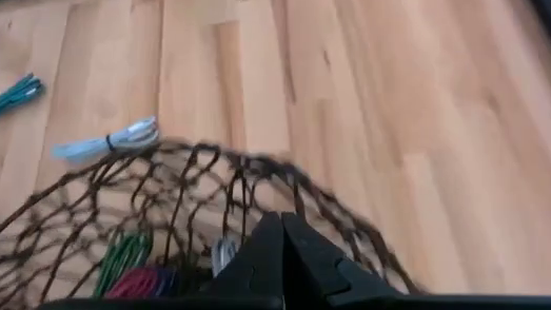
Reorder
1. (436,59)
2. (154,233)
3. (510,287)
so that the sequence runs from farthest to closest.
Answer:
(436,59) → (154,233) → (510,287)

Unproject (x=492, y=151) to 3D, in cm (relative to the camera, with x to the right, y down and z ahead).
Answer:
(18.9, -0.3, 31.2)

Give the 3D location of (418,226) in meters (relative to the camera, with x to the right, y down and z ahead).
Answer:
(0.119, 0.060, 0.292)

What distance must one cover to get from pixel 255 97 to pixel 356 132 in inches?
4.30

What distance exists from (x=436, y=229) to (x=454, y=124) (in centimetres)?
10.0

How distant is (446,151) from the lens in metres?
0.317

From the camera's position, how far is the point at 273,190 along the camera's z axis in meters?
0.317

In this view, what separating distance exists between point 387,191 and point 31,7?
1.741 ft

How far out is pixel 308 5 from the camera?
0.404 metres

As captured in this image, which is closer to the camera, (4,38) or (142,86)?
(142,86)

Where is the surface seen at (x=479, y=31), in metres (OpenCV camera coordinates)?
(0.205, -0.125, 0.364)

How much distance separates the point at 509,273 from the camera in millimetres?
272

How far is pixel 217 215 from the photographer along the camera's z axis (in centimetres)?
31.3

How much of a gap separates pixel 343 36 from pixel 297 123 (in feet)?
0.382

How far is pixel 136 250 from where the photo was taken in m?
0.290

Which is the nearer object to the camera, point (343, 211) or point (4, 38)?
point (343, 211)

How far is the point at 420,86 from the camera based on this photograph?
34.6 centimetres

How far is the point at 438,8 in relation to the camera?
38.1cm

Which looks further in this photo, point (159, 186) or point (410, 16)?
point (410, 16)

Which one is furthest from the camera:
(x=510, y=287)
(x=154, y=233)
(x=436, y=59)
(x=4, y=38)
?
(x=4, y=38)

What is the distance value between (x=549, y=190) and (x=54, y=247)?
446 millimetres

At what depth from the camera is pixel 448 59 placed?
35.5 cm

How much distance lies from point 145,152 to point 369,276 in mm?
319
